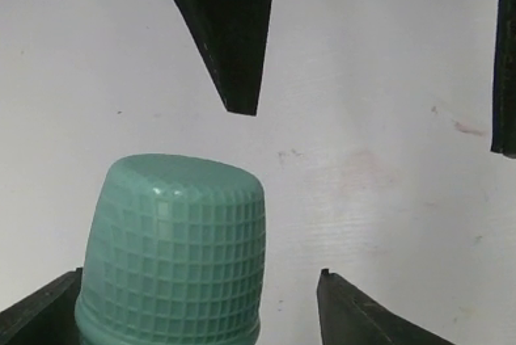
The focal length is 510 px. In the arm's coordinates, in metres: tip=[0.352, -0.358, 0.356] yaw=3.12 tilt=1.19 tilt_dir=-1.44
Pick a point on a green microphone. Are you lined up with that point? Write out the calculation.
Green microphone: at (166, 307)
Spot straight below the gripper: (202, 287)
Offset right in the picture: about 0.009 m, ignoring height (the point only appears left of the landing spot because of the viewpoint)
Offset up in the picture: about -0.012 m
Picture right, in the arm's axes = (cos(yaw), sin(yaw)) = (cos(3.12), sin(3.12)) = (-1.000, 0.022)
Picture up, in the arm's axes = (-sin(yaw), cos(yaw)) = (-0.022, -1.000)
Move = offset right * picture right + offset up * picture up = 0.009 * (-1.000, 0.022) + (-0.012) * (-0.022, -1.000) = (-0.009, 0.012) m
New position = tip + move = (0.352, -0.358) + (-0.009, 0.012) = (0.343, -0.346) m
Length of the move = sqrt((-0.009)^2 + 0.012^2) = 0.015 m
Lined up (within 0.02 m)? 0.015 < 0.02, so yes
